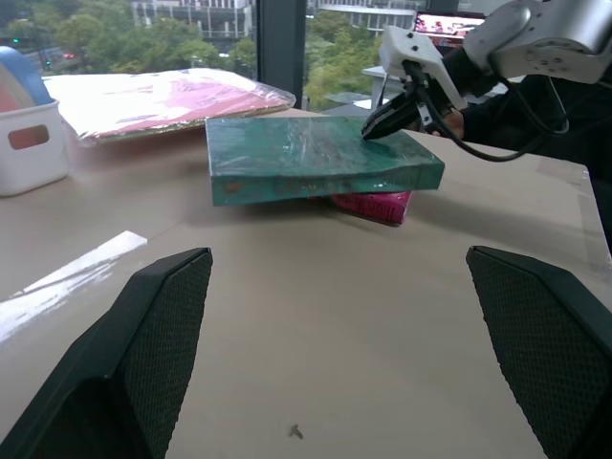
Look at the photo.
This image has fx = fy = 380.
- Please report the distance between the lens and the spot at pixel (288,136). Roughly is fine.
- The camera is 41 cm from the spot at pixel (288,136).
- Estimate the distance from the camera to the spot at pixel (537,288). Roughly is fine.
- About 7 cm from the camera.
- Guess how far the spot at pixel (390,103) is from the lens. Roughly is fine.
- It's about 38 cm away.
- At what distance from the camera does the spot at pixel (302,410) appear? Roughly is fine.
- About 19 cm.
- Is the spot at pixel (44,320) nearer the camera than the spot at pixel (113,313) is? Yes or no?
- no
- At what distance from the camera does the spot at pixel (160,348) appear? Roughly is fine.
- About 7 cm.
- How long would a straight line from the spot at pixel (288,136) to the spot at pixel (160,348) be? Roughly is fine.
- roughly 36 cm
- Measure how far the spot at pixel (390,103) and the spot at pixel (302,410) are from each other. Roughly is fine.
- About 31 cm, straight-line.
